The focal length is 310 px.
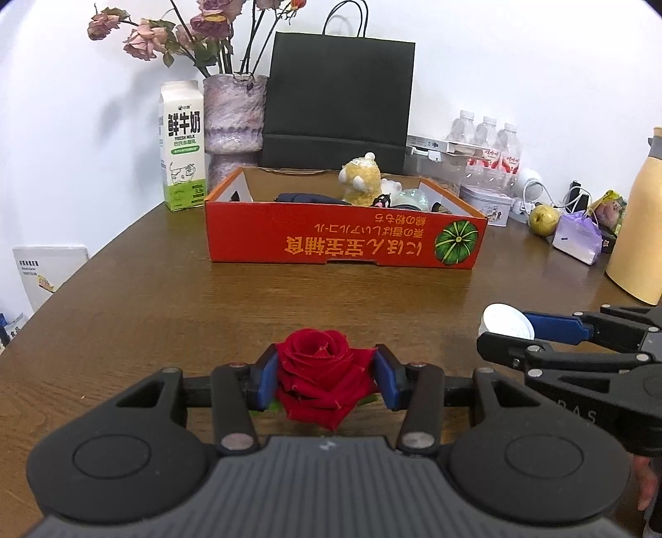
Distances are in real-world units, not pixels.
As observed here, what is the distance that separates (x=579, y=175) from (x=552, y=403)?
0.93 m

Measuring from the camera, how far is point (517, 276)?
36.7 centimetres

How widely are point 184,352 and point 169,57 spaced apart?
46.8cm

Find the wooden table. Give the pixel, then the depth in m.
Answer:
(166,298), 0.265 m

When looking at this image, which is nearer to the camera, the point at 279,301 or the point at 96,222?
the point at 279,301

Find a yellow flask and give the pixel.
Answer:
(639, 228)

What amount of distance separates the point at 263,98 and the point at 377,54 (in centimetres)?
21.8

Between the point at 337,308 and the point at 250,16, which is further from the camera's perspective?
the point at 250,16

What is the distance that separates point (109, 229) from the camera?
667mm

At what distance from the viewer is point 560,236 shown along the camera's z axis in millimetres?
478

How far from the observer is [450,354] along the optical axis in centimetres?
22.9

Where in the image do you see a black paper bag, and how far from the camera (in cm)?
[337,108], 47.9 cm

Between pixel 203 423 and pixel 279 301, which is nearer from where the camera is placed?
pixel 203 423

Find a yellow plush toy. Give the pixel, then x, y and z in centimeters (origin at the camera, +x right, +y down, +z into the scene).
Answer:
[362,180], at (4.7, -13.3, 41.7)

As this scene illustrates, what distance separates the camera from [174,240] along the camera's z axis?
382 millimetres

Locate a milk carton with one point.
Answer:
[182, 147]

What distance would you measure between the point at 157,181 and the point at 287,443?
0.74 m

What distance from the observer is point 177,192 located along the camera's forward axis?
0.48m

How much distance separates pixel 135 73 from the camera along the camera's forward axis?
490 millimetres

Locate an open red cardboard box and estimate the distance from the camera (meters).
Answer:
[344, 244], 0.334 meters

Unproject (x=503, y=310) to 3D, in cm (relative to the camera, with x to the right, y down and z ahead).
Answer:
(12.2, 2.4, 19.0)

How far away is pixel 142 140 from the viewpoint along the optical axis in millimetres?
571

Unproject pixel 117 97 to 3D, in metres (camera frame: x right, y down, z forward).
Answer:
(-0.497, -0.420, 0.510)
